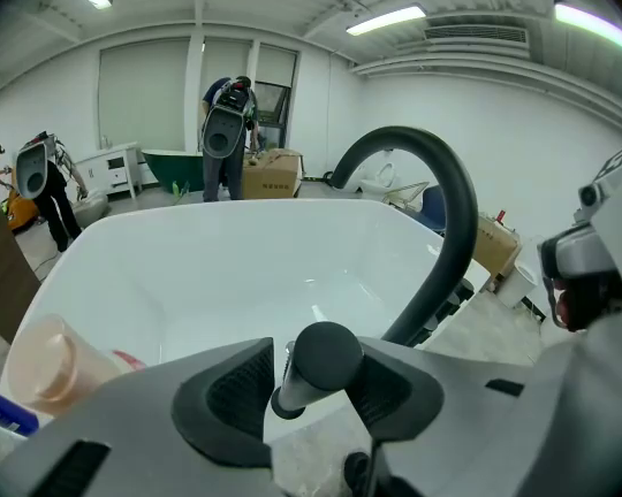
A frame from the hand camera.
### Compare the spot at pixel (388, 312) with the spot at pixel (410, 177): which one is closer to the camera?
the spot at pixel (388, 312)

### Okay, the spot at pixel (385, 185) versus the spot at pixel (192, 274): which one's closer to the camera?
The closer one is the spot at pixel (192, 274).

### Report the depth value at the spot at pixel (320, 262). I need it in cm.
The spot at pixel (320, 262) sits about 95.7 cm away.

